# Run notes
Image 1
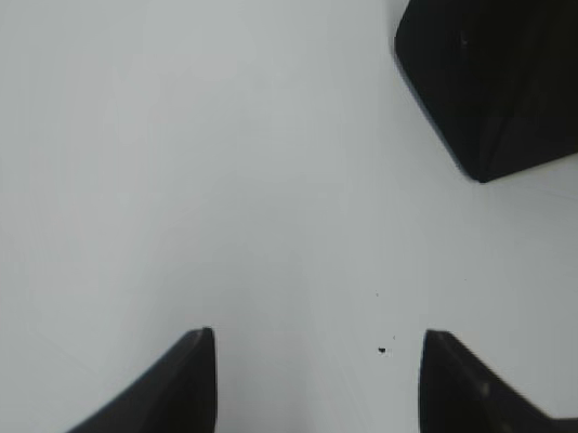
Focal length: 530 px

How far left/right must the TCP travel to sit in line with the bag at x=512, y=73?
10.5 cm right
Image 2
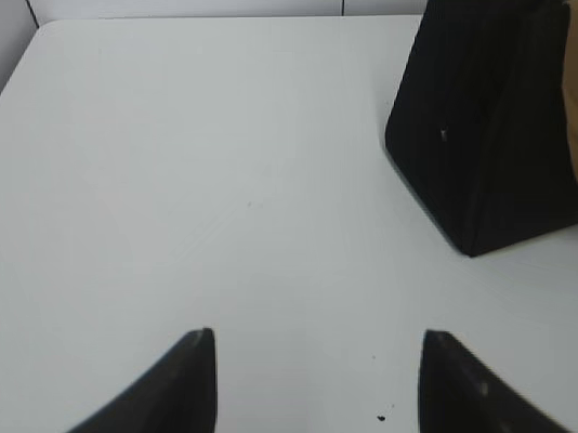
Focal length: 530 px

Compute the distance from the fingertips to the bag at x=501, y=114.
23.1 cm
